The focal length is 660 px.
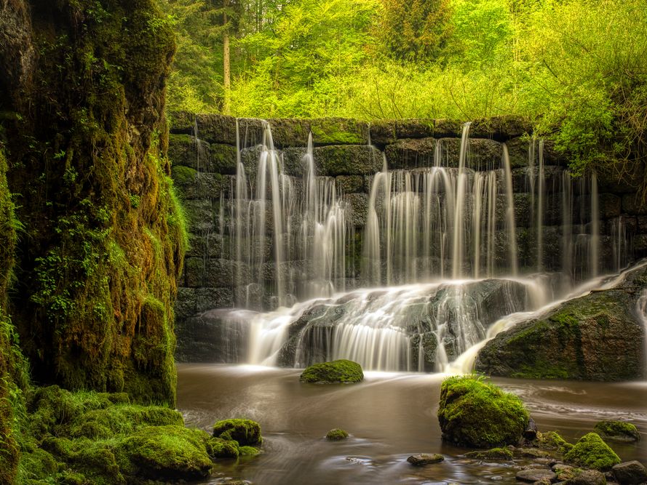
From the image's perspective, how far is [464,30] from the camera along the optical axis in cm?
3435

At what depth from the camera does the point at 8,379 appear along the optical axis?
19.1 feet

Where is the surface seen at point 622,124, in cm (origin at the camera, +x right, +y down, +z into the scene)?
(771, -304, 1688)

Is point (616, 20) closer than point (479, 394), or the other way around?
point (479, 394)

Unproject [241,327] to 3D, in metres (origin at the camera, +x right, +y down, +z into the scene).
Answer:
(-2.10, 2.20, 16.97)

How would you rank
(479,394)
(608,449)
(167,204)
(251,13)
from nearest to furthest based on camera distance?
1. (608,449)
2. (479,394)
3. (167,204)
4. (251,13)

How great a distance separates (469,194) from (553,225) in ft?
8.27

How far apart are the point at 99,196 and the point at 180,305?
9873 millimetres

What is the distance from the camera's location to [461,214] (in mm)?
19190

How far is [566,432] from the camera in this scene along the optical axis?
8.53 meters

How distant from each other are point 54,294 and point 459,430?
5142mm

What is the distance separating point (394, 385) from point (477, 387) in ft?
13.8

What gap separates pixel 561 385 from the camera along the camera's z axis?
12.3 metres

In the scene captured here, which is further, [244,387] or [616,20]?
[616,20]

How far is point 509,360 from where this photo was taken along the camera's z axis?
43.6 ft

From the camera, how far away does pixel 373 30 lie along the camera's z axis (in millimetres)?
32858

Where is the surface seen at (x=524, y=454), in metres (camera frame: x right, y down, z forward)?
(2.28, 2.40, 7.43)

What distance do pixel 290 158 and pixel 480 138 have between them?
5.75 metres

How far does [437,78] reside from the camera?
23783mm

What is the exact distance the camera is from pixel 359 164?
19993mm

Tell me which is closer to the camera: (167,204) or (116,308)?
(116,308)

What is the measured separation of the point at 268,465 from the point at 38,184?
435 cm

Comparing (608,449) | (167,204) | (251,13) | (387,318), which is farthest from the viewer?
(251,13)
